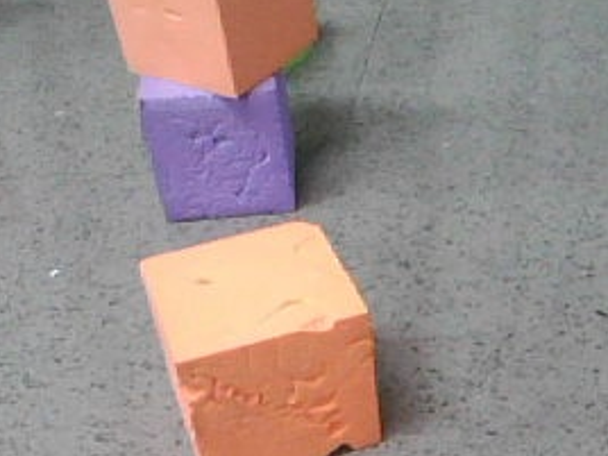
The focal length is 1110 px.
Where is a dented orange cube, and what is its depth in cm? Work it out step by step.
Location: (262, 318)
Opposite edges: (173, 378), (369, 321)
Apparent size = sqrt((369 - 173)^2 + (378 - 321)^2) = 204 px
Physical size: about 6.3 cm
Depth = focal length * physical size / apparent size = 1110 * 6.3 / 204 = 34.3 cm
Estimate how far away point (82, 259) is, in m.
0.488
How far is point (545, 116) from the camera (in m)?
0.548
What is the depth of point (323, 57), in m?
0.615
